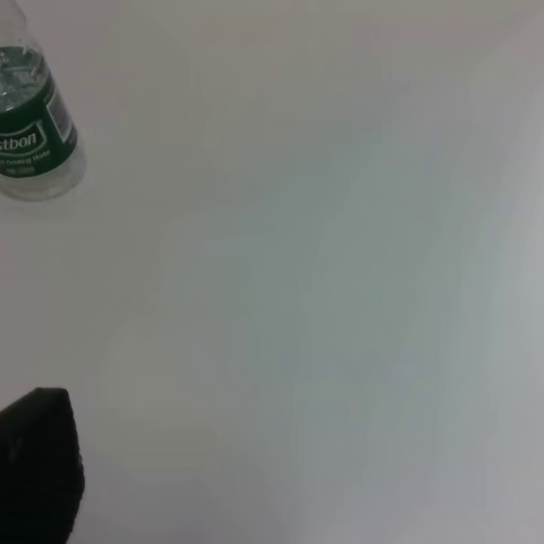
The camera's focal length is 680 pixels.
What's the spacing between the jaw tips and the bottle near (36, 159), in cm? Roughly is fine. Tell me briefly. The fingertips are 31 centimetres from the bottle.
